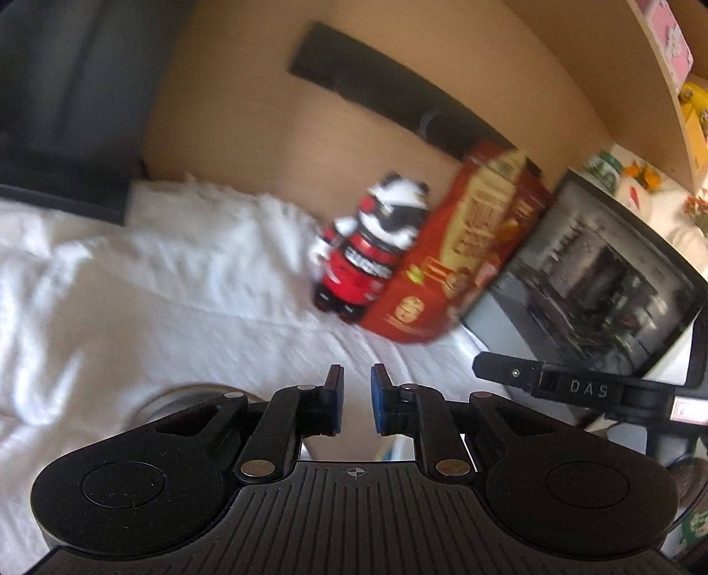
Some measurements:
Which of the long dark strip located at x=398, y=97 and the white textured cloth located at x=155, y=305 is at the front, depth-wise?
the white textured cloth
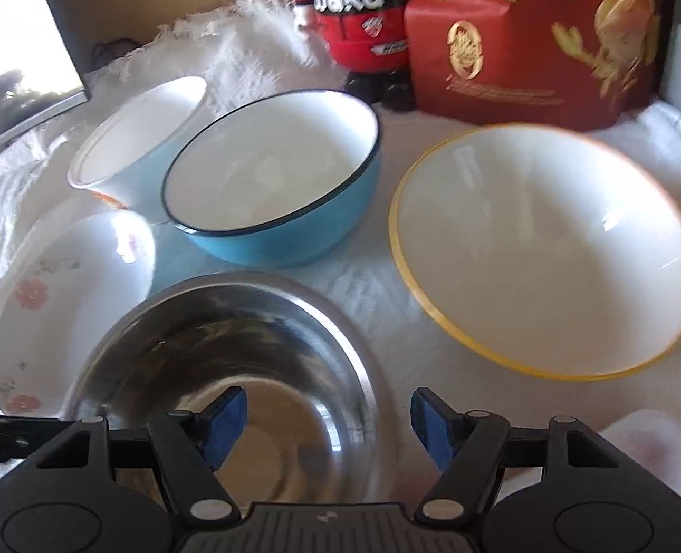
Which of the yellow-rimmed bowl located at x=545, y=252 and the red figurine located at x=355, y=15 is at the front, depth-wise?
the yellow-rimmed bowl
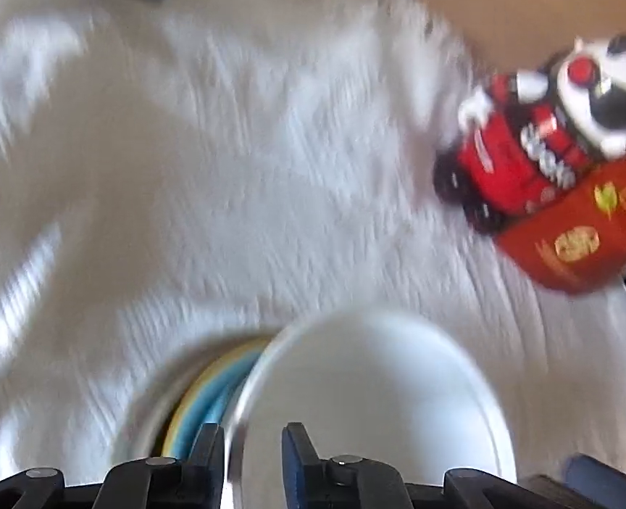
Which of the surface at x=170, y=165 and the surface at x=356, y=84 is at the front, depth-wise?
the surface at x=170, y=165
